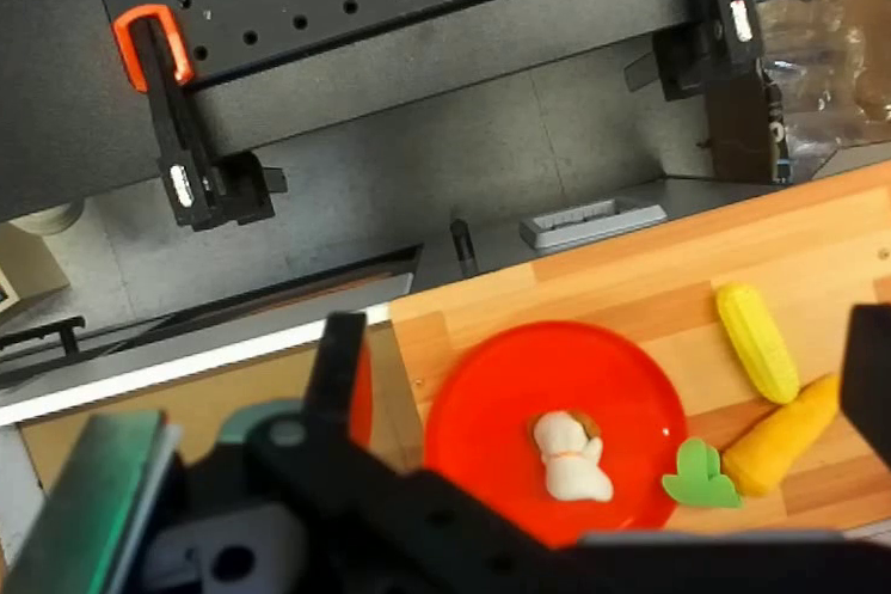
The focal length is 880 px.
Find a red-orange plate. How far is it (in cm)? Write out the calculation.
Pixel: (550, 366)
Endpoints: (463, 361), (666, 493)
Size in pixels = sqrt((666 - 463)^2 + (493 - 361)^2) = 242 px
Actual size: about 17.6 cm
Distance = focal length * actual size / size in pixels = 880 * 17.6 / 242 = 64.0 cm
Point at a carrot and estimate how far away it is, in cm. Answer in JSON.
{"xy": [767, 449], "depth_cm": 60.2}
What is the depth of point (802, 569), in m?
0.09
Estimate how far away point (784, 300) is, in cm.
61.9
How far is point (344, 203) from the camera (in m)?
1.35
